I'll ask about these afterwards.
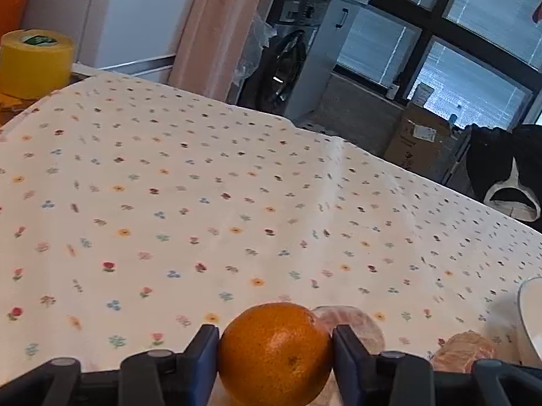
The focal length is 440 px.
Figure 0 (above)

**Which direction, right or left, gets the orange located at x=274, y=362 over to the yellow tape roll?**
Left

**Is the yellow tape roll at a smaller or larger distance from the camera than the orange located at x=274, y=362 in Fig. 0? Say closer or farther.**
Farther

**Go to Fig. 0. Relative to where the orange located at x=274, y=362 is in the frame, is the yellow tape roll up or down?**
Up

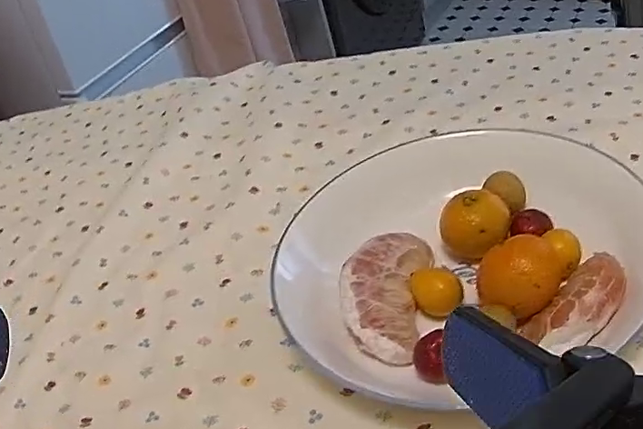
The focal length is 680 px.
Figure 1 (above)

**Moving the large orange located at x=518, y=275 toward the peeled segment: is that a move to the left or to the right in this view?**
Left

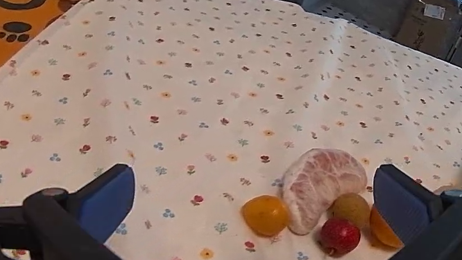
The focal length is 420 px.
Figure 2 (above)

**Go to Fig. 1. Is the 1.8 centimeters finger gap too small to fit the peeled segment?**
Yep

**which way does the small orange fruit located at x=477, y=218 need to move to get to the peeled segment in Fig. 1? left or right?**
Left

